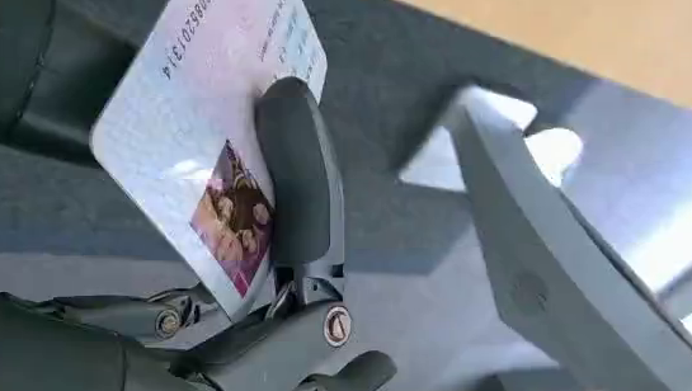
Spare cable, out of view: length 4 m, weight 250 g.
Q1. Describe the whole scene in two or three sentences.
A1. A dark grey mechanical hand pinches a pale pink and blue card printed with digits and a small colourful image. To the right, a smooth grey arm-like object slants across the view above a shiny, pale surface. The background is mostly grey, with a tan area in the upper right corner.

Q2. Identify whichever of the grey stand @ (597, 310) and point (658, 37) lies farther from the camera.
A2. The grey stand @ (597, 310) is deeper.

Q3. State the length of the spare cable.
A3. The spare cable is 4 m long.

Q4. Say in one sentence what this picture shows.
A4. A dark robotic hand is holding a pale, rounded-corner card with a small colourful picture on it, next to a grey angled object.

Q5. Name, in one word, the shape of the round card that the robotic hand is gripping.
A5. Rectangular

